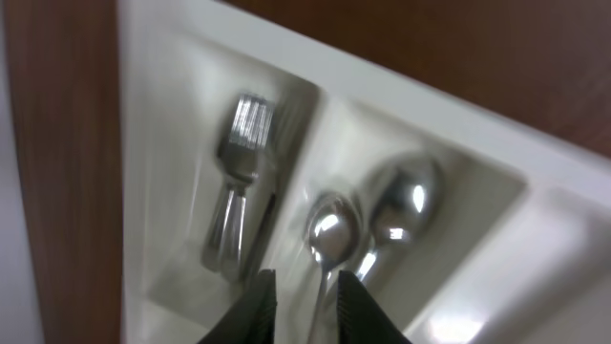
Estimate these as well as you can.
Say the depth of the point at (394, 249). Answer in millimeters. 228 millimeters.
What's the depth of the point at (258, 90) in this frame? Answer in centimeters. 21.3 centimeters.
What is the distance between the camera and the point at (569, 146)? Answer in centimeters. 16.8 centimeters.
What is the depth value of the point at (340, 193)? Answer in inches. 8.7 inches.
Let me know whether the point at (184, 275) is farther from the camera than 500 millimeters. No.
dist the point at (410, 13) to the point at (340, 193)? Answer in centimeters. 11.8 centimeters.
